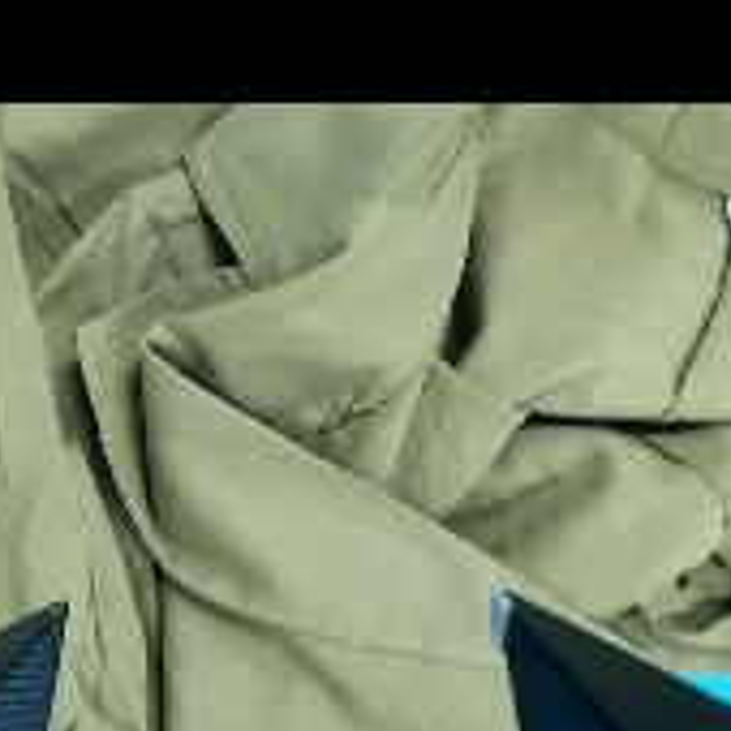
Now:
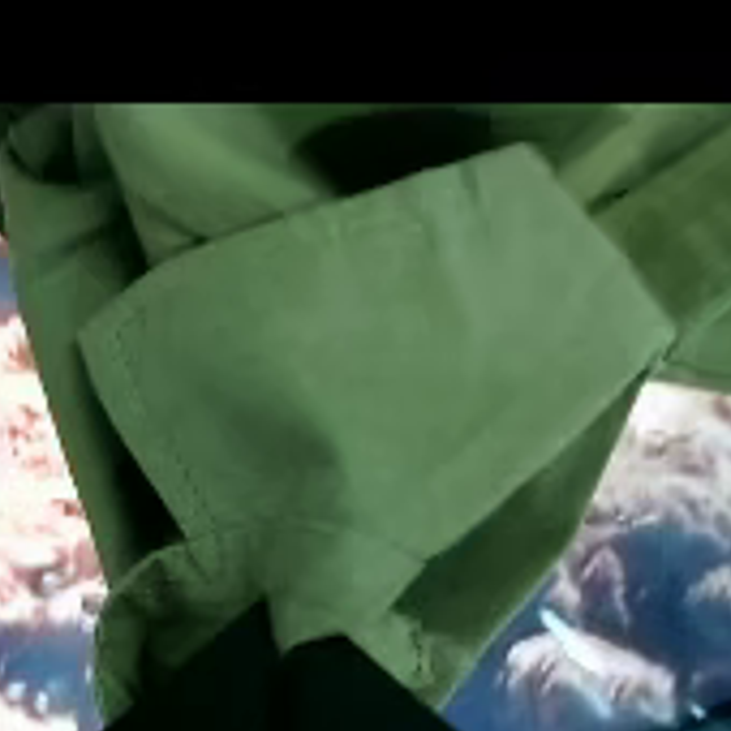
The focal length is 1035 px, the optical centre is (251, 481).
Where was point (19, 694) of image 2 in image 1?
out of view
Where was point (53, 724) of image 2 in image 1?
out of view
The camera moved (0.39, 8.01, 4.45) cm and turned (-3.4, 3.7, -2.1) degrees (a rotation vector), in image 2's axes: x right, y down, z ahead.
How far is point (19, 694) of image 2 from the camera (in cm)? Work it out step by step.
In image 1: out of view, so can't triangulate
Depth ~ 26.7 cm
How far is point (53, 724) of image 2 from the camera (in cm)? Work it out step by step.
In image 1: out of view, so can't triangulate
Depth ~ 27.0 cm
